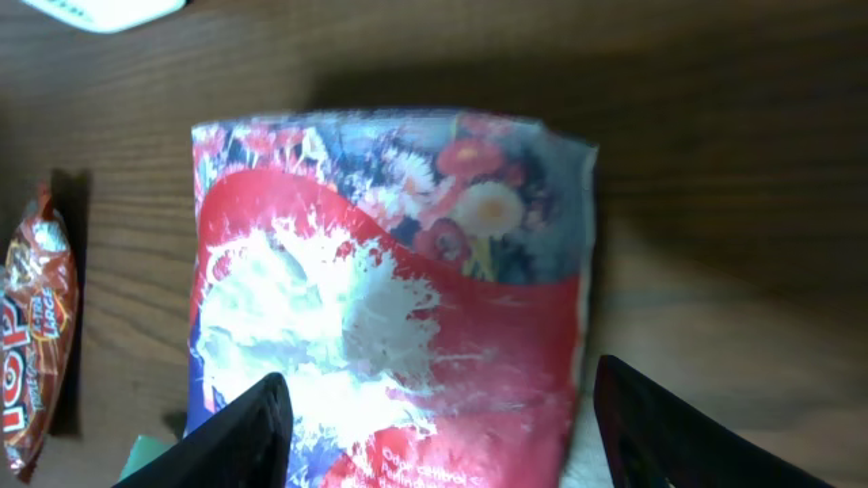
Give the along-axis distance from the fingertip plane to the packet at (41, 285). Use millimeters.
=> Roughly 157 millimeters
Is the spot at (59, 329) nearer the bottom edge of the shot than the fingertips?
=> No
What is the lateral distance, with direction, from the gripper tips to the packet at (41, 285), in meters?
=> 0.24 meters to the left
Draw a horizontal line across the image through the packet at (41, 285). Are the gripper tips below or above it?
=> Below
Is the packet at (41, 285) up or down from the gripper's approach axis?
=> Down
